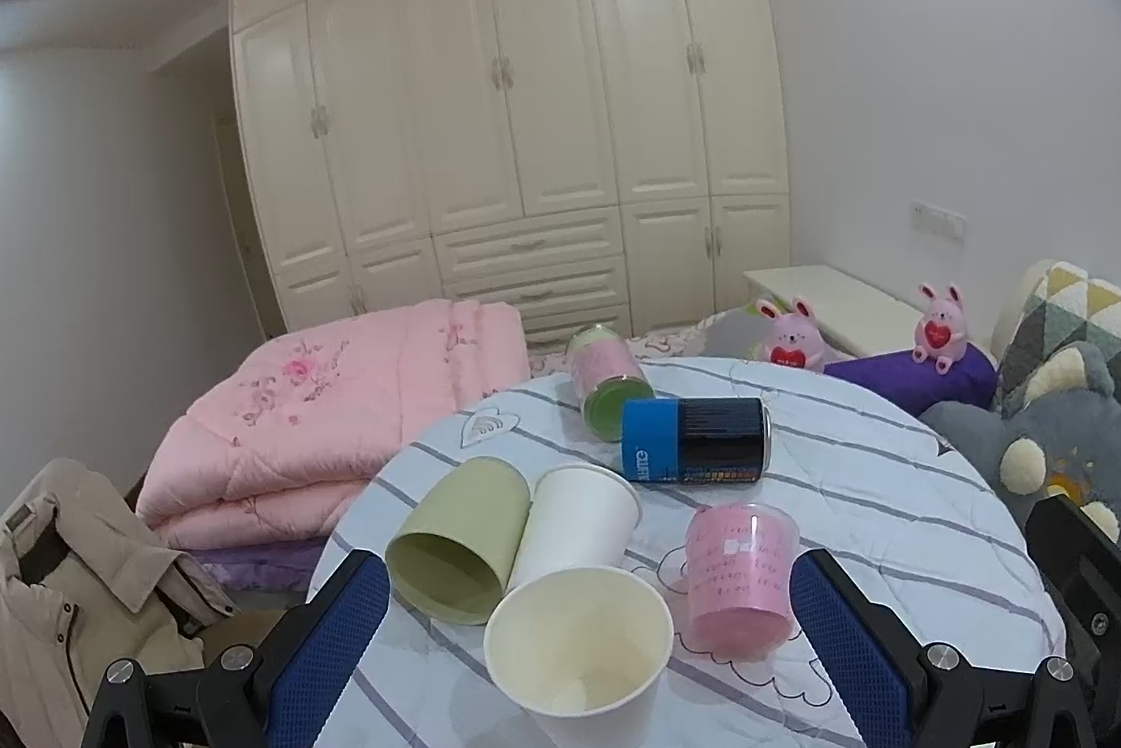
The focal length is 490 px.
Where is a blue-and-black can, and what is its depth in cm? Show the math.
Pixel: (673, 440)
Edges: (622, 440), (770, 440)
Size in pixels = 770 - 622 = 148 px
Actual size ≈ 10.8 cm
Distance from the camera = focal length × actual size / size in pixels = 490 × 10.8 / 148 = 35.8 cm
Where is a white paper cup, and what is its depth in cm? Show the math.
Pixel: (586, 512)
Edges: (527, 519), (626, 548)
Size in pixels = √((626 - 527)² + (548 - 519)²) = 103 px
Actual size ≈ 6.0 cm
Distance from the camera = focal length × actual size / size in pixels = 490 × 6.0 / 103 = 28.5 cm
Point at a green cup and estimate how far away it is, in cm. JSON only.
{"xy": [449, 558], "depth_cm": 32.1}
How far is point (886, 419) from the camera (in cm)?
39.9
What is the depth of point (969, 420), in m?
0.64
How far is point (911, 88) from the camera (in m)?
0.95
